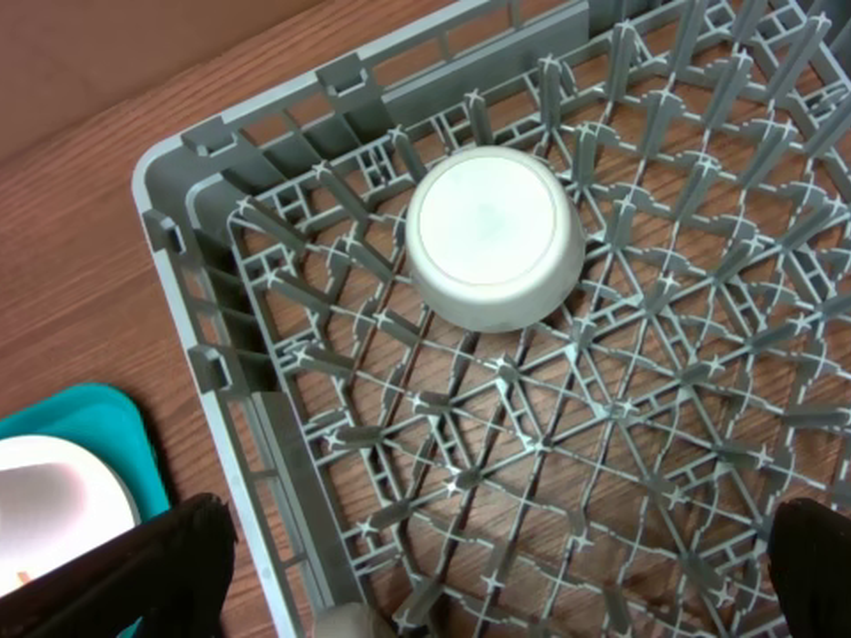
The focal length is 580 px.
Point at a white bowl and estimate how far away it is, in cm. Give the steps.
Position in the image: (495, 233)
Edges: (495, 147), (495, 330)
Span in pixels = 330 - 147 = 183 px
Actual span ≈ 11.0 cm
Distance from the camera = focal length * actual span / span in pixels = 580 * 11.0 / 183 = 34.9 cm
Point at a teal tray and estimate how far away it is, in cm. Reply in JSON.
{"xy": [89, 415], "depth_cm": 43.7}
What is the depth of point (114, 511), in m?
0.400
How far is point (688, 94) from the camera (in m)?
0.432
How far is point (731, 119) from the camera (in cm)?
42.7
